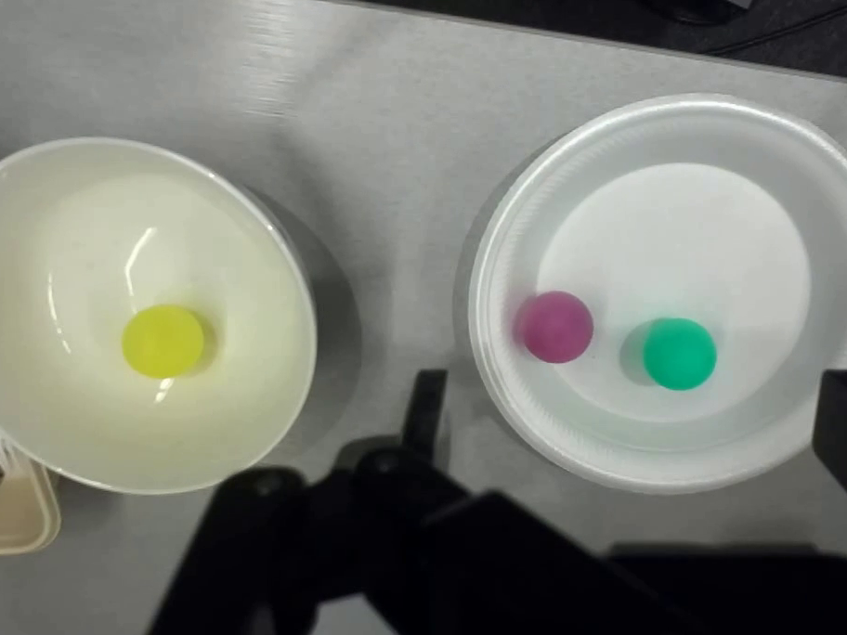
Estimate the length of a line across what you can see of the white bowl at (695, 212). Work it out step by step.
Actual size ≈ 22.7 cm
Opposite edges: (543, 454), (816, 128)
Size in the image = √((816 - 543)² + (454 - 128)²) = 425 px
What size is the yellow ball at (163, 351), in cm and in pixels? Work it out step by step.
Actual size ≈ 3.9 cm
Opposite edges: (163, 305), (163, 378)
Size in the image = 378 - 305 = 73 px
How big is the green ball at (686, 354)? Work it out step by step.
Actual size ≈ 3.9 cm
Opposite edges: (643, 354), (716, 354)
Size in the image = 716 - 643 = 73 px
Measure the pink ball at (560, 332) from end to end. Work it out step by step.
Actual size ≈ 4.1 cm
Opposite edges: (528, 300), (581, 353)
Size in the image = √((581 - 528)² + (353 - 300)²) = 75 px
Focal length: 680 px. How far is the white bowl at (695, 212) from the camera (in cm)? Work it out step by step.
Depth = focal length × actual size / size in the image = 680 × 22.7 / 425 = 36.3 cm
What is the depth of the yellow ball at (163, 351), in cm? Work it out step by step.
Depth = focal length × actual size / size in the image = 680 × 3.9 / 73 = 36.3 cm
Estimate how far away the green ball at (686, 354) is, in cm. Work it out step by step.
Depth = focal length × actual size / size in the image = 680 × 3.9 / 73 = 36.3 cm
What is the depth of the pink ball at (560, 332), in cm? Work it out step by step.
Depth = focal length × actual size / size in the image = 680 × 4.1 / 75 = 37.2 cm
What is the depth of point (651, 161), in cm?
36.2
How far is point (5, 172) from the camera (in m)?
0.299
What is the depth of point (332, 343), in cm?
40.2
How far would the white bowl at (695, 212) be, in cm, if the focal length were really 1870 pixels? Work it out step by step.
Depth = focal length × actual size / size in the image = 1870 × 22.7 / 425 = 99.9 cm
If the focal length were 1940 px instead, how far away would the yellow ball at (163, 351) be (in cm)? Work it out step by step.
Depth = focal length × actual size / size in the image = 1940 × 3.9 / 73 = 103.6 cm
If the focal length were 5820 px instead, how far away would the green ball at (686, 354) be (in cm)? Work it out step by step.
Depth = focal length × actual size / size in the image = 5820 × 3.9 / 73 = 310.9 cm
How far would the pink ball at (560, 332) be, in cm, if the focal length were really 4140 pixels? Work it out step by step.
Depth = focal length × actual size / size in the image = 4140 × 4.1 / 75 = 226.3 cm
